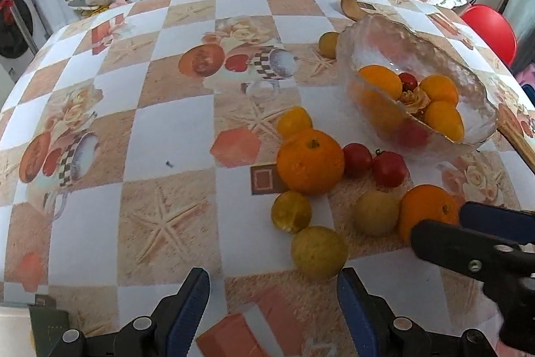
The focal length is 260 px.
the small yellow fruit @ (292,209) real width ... 2.0 cm.
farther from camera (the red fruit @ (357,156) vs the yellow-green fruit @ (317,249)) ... The red fruit.
